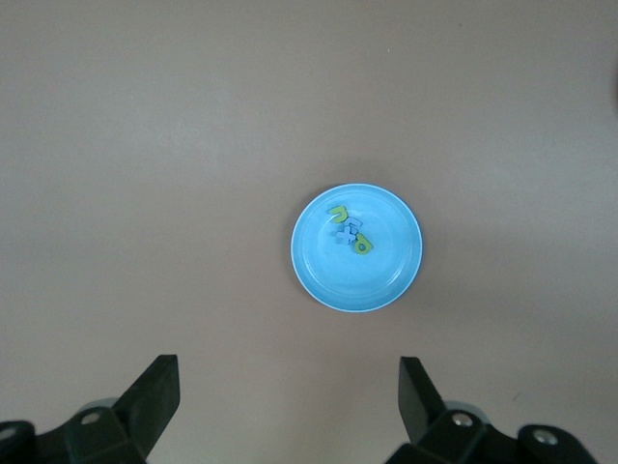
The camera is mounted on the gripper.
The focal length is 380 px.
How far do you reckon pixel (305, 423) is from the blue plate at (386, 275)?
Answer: approximately 29.6 centimeters
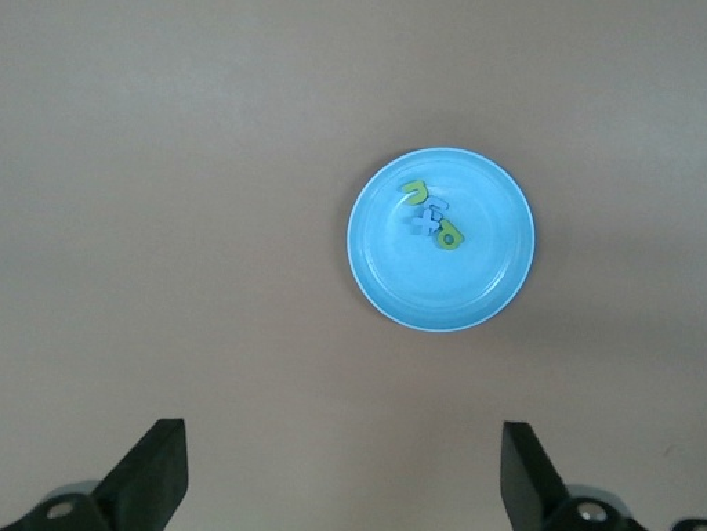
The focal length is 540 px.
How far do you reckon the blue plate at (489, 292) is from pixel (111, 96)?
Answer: approximately 46.5 centimeters
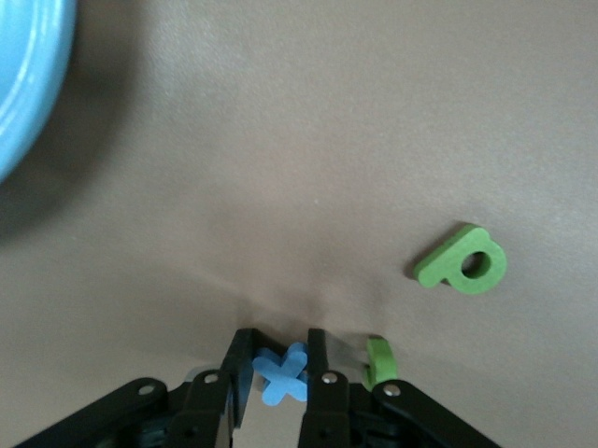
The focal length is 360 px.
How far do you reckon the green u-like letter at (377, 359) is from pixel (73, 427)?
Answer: approximately 10.4 centimeters
